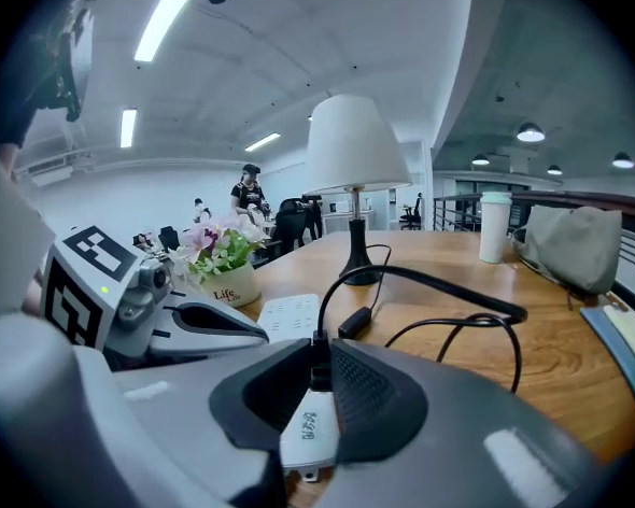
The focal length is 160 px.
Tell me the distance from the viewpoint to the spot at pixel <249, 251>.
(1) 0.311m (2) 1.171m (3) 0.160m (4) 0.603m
1
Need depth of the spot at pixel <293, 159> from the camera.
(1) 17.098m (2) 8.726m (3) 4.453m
3
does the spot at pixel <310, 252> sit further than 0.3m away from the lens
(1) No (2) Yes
2
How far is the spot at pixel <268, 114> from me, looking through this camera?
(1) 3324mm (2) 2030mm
1
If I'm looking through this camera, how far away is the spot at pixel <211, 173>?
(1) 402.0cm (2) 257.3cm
1
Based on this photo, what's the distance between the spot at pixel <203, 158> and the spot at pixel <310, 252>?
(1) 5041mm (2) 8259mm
1
